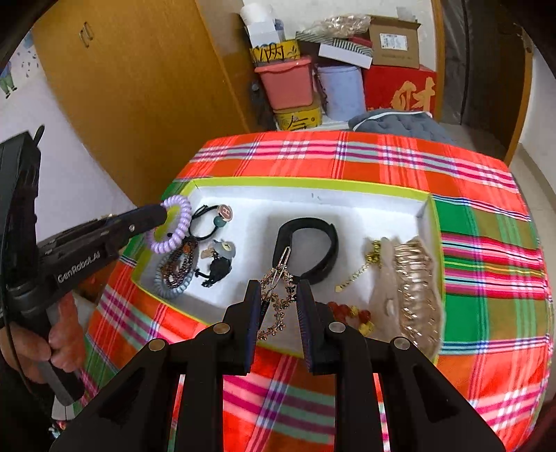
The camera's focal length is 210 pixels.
Which is more close to camera, point [180, 112] or point [345, 338]? Answer: point [345, 338]
Please report the distance between the lens and point [316, 121]. [cm] Answer: 80.9cm
Depth check: is point [105, 244] in front of point [154, 120] from the camera's point of view? Answer: yes
